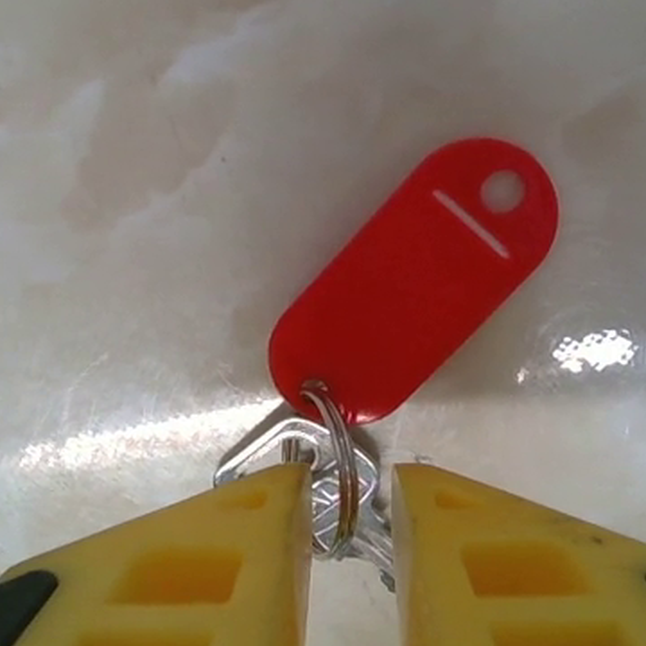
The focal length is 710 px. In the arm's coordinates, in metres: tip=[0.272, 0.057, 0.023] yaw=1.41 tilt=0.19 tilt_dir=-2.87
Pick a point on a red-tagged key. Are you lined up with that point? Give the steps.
Red-tagged key: at (462, 232)
Spot straight below the gripper: (359, 441)
Offset right in the picture ~ 0.014 m
Offset up in the picture ~ 0.033 m
Picture right, in the arm's axes = (cos(yaw), sin(yaw)) = (cos(1.41), sin(1.41)) = (0.160, 0.987)
Picture up, in the arm's axes = (-sin(yaw), cos(yaw)) = (-0.987, 0.160)
Move = offset right * picture right + offset up * picture up = 0.014 * (0.160, 0.987) + 0.033 * (-0.987, 0.160) = (-0.030, 0.019) m
Goal = tip + move = (0.272, 0.057) + (-0.030, 0.019) = (0.242, 0.076) m
Length of the move = sqrt((-0.030)**2 + 0.019**2) = 0.036 m
Lined up (within 0.02 m)? 0.036 >= 0.02, so no
